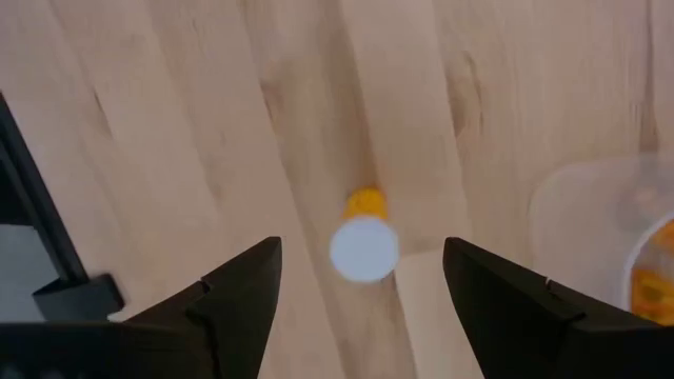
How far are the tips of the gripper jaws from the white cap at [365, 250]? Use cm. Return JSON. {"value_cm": 2.0}
